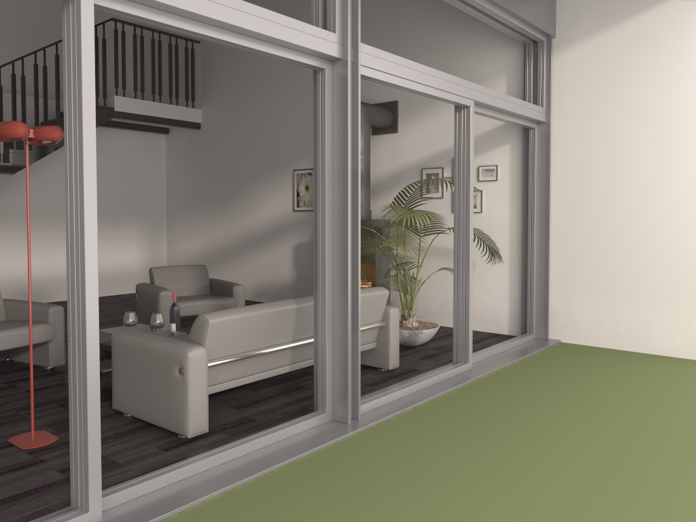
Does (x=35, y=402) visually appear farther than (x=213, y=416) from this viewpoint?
Yes

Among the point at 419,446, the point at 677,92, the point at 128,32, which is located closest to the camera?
the point at 419,446

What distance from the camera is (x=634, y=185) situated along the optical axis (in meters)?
5.63

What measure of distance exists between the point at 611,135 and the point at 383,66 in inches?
115

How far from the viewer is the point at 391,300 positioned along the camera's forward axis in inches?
293

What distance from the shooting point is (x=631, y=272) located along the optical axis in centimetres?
568

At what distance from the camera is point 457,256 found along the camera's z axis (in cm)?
497

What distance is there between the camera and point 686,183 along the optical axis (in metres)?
5.36

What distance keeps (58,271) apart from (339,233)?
6908 millimetres

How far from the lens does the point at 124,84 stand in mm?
8729

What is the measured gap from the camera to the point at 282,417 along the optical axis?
3.83 m

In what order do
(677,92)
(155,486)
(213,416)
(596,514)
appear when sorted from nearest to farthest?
(596,514) → (155,486) → (213,416) → (677,92)

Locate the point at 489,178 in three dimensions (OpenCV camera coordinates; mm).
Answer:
(1535, -645, 6554)

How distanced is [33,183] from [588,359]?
773 cm

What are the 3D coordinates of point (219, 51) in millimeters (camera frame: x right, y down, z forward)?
(-2001, -2901, 9409)

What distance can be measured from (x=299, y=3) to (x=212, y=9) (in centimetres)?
584

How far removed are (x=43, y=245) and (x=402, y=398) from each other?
22.4 ft

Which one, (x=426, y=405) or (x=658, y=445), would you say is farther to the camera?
(x=426, y=405)

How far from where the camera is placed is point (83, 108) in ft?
7.86

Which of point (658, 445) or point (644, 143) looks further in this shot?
point (644, 143)

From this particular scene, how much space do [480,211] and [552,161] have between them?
0.94 meters

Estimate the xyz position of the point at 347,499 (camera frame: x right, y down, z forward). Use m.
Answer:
(0.00, 1.19, 2.73)

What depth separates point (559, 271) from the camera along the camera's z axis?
610cm
